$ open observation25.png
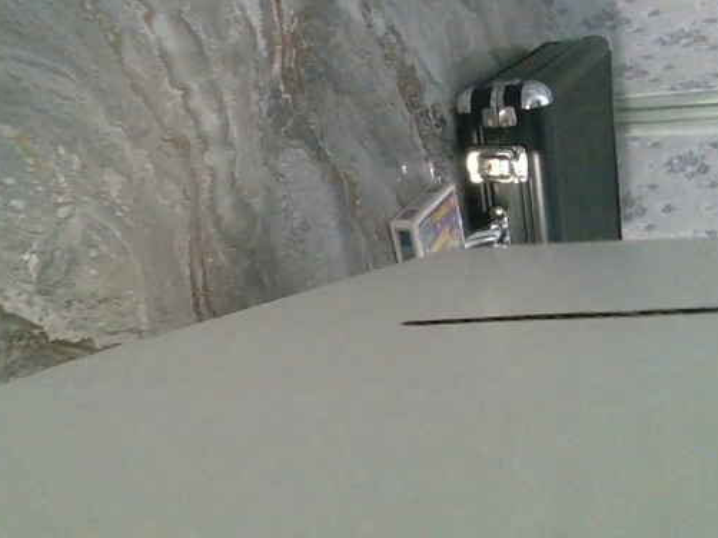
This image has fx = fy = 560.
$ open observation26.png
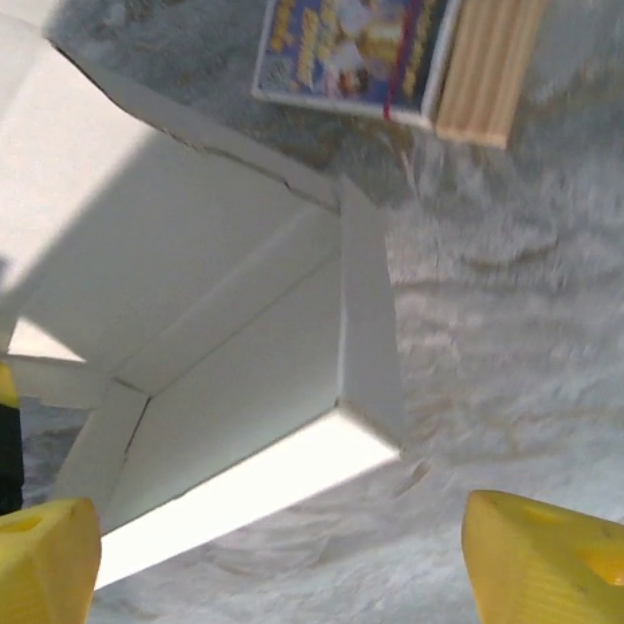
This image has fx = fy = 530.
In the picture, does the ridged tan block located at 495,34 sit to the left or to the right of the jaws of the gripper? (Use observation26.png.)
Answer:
right
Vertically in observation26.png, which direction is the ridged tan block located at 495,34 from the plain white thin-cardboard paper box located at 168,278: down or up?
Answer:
up
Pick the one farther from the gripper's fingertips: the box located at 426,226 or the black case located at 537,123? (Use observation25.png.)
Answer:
black case
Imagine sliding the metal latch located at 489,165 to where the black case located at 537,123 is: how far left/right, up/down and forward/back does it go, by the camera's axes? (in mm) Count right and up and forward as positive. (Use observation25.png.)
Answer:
23, 26, -24
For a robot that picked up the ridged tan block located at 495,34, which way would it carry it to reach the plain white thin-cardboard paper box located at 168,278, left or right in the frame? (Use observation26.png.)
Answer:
left
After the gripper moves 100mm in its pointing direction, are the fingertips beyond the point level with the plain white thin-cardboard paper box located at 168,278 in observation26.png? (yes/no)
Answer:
No.
